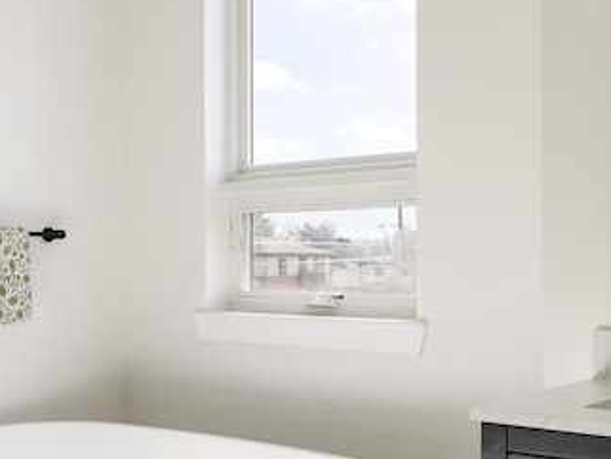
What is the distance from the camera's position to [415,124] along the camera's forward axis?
304 cm

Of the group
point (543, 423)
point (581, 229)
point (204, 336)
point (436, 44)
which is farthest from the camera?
point (204, 336)

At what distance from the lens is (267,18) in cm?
357

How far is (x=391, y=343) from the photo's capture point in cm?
293

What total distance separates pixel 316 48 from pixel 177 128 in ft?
1.97

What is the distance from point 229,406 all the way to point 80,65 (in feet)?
4.63

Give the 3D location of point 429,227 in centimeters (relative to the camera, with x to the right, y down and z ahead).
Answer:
(37, 0, 288)

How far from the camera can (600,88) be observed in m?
2.35

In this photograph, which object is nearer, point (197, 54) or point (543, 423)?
point (543, 423)

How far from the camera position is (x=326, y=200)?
327cm

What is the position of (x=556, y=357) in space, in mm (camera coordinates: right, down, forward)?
(621, 319, 2390)

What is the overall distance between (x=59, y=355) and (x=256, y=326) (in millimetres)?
771

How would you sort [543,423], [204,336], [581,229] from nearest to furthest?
[543,423] → [581,229] → [204,336]

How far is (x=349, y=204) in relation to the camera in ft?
10.6

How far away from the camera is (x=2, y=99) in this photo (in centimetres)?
326

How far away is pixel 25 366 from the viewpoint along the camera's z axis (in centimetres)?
329

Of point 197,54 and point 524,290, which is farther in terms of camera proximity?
point 197,54

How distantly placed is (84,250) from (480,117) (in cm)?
159

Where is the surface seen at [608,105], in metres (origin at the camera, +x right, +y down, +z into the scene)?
(0.72, -0.29, 2.34)

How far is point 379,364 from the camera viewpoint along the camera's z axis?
117 inches

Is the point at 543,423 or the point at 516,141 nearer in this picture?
the point at 543,423

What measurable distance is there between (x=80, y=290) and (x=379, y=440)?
4.24 ft

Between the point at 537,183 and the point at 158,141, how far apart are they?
1548 mm
